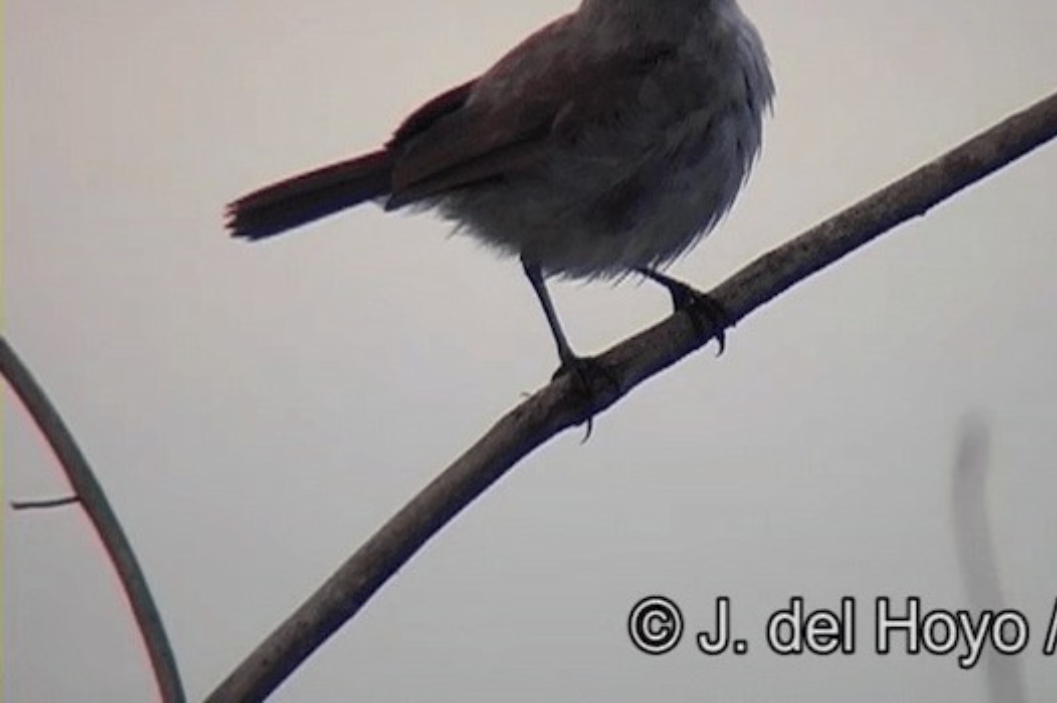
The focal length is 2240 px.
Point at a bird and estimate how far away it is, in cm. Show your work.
Pixel: (583, 123)
Opposite edges: (238, 236), (748, 23)
Size in the image = sqrt((748 - 238)^2 + (236 - 23)^2) = 553 px
Actual size: about 11.2 cm
Depth = focal length * actual size / size in the image = 2240 * 11.2 / 553 = 45.4 cm
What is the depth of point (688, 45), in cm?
45.8
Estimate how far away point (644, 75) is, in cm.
45.2
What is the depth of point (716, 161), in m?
0.452
